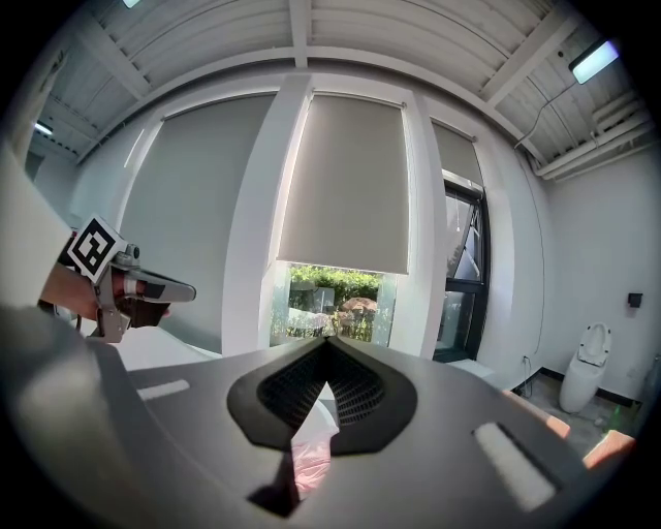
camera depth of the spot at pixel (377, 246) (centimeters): 89.6
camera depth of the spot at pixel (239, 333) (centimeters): 67.6
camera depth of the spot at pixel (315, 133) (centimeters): 92.2
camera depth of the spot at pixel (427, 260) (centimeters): 74.2
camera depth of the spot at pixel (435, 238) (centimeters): 70.6
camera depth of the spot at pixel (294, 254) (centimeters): 87.2
